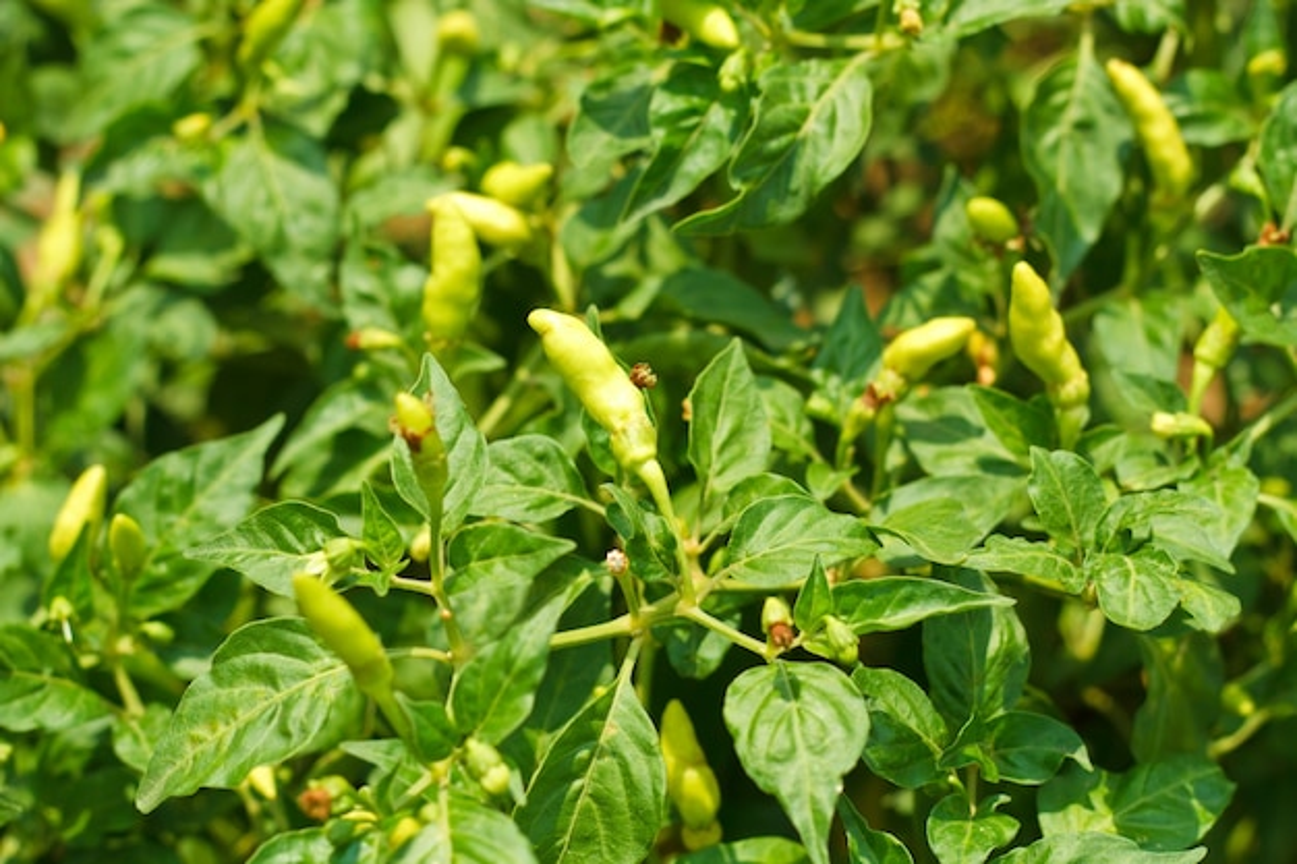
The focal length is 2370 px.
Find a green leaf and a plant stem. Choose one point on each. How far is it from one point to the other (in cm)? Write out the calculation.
Green leaf: at (253, 711), depth ≈ 44.5 cm
Plant stem: at (722, 628), depth ≈ 44.2 cm
Gap in the image plane ≈ 8.9 cm
Depth gap = 44.5 − 44.2 = 0.3 cm
Straight-line distance = √(gap in the image plane² + depth gap²) = √(8.9² + 0.3²) = 8.9 cm
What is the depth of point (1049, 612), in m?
0.607
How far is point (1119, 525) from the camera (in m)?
0.465
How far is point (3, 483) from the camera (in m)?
0.619
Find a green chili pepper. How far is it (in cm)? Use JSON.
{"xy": [599, 386], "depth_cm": 45.5}
